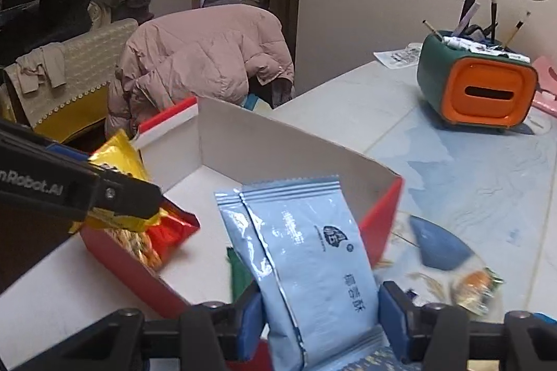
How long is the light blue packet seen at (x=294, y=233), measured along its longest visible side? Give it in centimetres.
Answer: 7.5
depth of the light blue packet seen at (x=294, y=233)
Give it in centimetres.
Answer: 14.2
